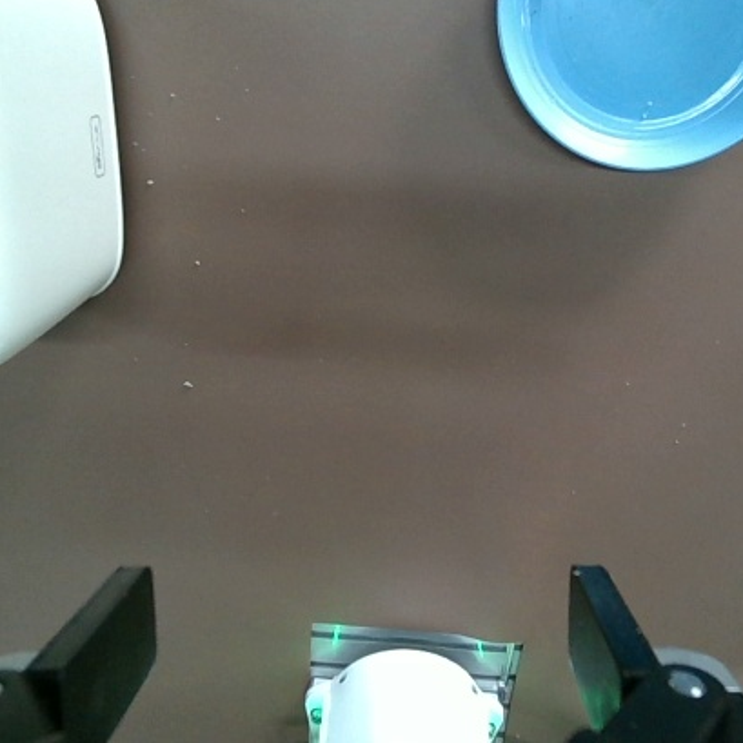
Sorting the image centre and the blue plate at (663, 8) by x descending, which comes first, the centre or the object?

the object

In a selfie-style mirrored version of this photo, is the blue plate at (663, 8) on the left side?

yes

